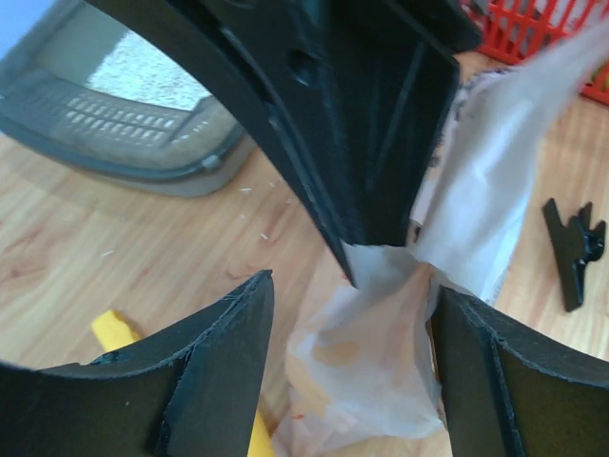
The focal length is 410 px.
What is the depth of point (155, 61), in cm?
47.5
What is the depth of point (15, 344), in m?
0.340
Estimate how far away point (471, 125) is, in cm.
11.8
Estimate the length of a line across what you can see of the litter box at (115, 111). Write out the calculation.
Real size: about 24.5 cm
Opposite edges: (13, 47), (226, 182)
Size in the image = sqrt((226 - 13)^2 + (182 - 47)^2) = 252 px
